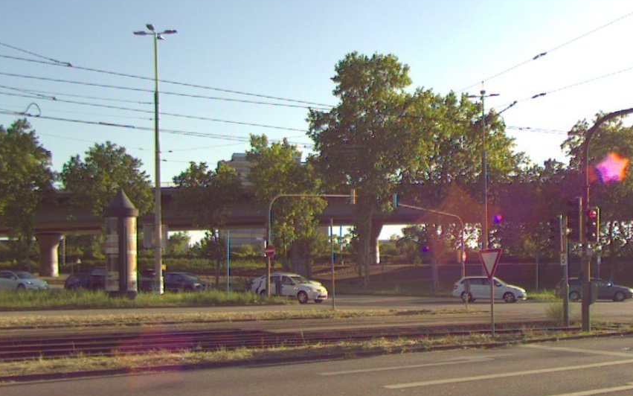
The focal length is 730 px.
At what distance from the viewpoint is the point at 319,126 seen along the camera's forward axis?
5659 cm

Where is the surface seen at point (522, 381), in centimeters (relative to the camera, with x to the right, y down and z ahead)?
(271, 231, 935)

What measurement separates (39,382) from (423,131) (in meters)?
45.5

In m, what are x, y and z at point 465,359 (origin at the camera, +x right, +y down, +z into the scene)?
(2.48, 2.58, 11.93)

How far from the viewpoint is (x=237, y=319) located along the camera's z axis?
21936 mm

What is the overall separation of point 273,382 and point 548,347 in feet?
22.2

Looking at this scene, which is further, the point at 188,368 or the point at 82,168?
the point at 82,168

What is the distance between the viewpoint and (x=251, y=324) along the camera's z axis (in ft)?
66.9

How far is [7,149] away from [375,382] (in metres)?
70.2

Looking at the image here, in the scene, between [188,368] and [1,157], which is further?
[1,157]

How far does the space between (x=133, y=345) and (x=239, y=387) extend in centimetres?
570

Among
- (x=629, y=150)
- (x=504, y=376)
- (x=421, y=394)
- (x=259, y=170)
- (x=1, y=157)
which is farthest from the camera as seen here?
(x=629, y=150)

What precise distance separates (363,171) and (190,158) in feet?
58.0

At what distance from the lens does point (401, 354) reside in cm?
1276

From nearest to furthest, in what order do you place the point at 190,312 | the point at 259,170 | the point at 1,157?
1. the point at 190,312
2. the point at 259,170
3. the point at 1,157

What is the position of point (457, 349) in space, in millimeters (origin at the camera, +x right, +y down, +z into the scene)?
(2704, 2774, 13741)

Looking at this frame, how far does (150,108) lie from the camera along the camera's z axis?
41294 millimetres

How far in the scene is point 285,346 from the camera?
13.2 metres

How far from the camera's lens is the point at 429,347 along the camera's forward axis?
13803 millimetres

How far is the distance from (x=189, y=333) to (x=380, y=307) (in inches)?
465

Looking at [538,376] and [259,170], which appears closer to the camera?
[538,376]

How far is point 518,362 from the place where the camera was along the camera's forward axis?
1148 cm

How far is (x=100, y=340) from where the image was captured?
15240mm
